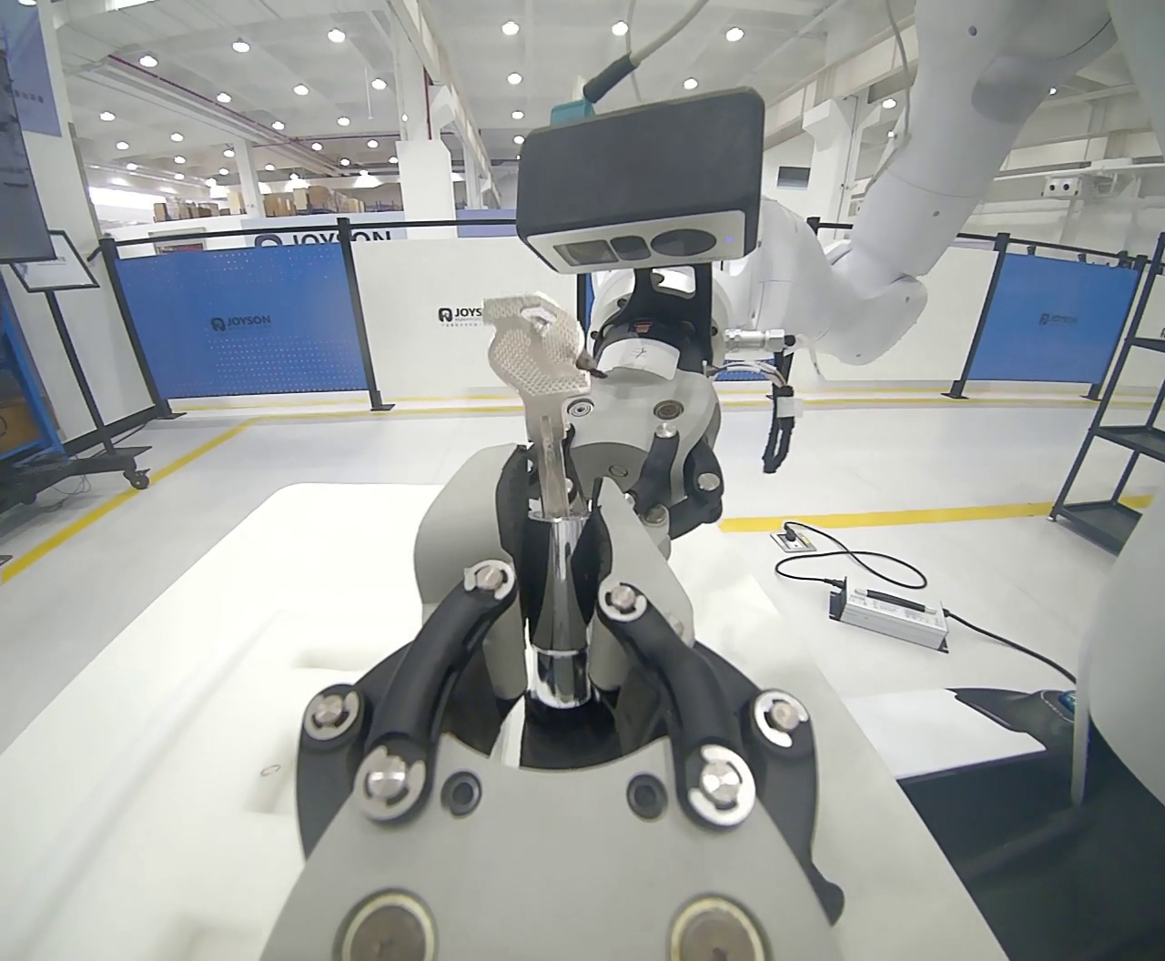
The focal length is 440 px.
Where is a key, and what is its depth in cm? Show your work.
Location: (532, 350)
Endpoints: (528, 295), (562, 517)
Size in pixels = √((562 - 528)² + (517 - 295)²) = 225 px
Actual size ≈ 6.1 cm
Depth = focal length × actual size / size in pixels = 440 × 6.1 / 225 = 11.9 cm
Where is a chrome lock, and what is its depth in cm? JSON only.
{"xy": [557, 601], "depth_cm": 11.7}
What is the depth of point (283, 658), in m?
0.307
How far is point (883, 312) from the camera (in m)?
0.373
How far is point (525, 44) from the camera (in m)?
3.936
